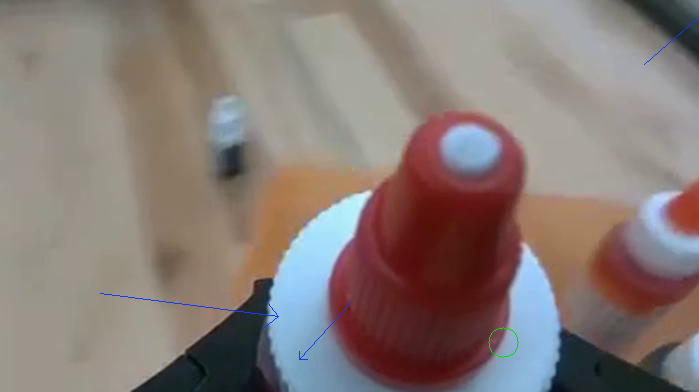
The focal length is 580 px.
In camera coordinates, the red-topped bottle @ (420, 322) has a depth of 5.7 cm.
